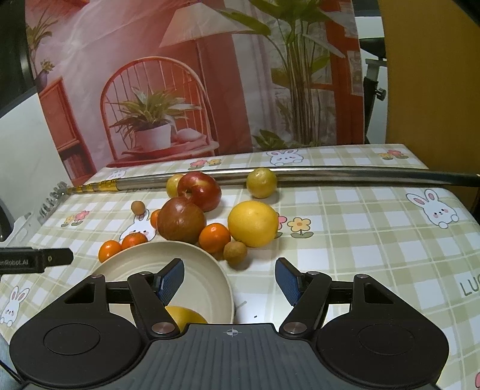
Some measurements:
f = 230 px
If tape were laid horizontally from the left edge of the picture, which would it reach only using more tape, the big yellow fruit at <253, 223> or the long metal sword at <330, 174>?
The long metal sword.

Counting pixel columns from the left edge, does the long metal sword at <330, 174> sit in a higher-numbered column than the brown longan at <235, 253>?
Yes.

